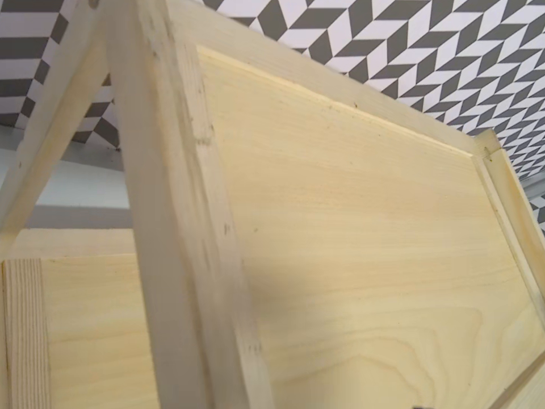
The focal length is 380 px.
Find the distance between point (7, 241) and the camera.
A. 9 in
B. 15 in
A
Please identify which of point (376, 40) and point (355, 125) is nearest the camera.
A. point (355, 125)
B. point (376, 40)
A
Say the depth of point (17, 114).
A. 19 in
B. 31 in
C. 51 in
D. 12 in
D
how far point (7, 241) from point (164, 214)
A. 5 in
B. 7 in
B
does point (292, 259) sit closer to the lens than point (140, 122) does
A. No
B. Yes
A
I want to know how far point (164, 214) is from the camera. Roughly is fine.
3 in
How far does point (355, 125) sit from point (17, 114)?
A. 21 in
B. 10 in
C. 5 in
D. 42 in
B
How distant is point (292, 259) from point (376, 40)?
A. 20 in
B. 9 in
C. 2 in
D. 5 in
B
